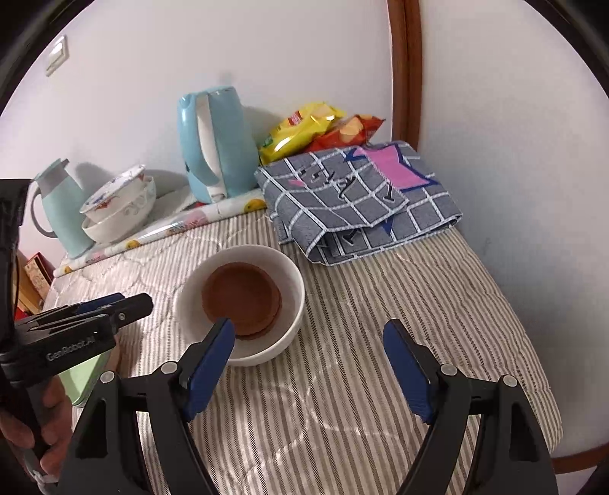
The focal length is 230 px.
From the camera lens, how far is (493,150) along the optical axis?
280 mm

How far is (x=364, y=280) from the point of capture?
10.56 inches

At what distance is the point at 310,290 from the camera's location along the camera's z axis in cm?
26.6

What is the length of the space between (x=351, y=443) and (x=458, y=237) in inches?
12.10

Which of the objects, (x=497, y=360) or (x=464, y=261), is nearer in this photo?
(x=497, y=360)

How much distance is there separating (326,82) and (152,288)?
524 mm

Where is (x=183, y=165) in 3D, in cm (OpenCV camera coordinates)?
(-29.4, -22.1, 46.0)

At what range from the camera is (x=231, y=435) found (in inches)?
6.41

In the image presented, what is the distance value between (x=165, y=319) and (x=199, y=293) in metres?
0.093

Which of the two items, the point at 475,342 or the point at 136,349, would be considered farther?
the point at 136,349

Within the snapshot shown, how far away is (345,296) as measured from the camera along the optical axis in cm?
25.7

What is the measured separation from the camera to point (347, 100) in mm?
449

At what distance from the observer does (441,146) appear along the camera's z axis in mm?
418

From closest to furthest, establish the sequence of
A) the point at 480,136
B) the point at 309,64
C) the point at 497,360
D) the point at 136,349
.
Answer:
the point at 497,360, the point at 136,349, the point at 480,136, the point at 309,64

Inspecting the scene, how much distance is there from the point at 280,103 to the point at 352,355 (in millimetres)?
493

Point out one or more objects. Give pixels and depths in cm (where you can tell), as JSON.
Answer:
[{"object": "brown dish", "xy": [242, 297], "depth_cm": 21.6}, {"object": "pale blue flask", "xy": [61, 206]}]

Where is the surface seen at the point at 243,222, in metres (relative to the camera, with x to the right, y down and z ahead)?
(-0.105, -0.059, 0.361)

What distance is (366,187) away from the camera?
32.3cm
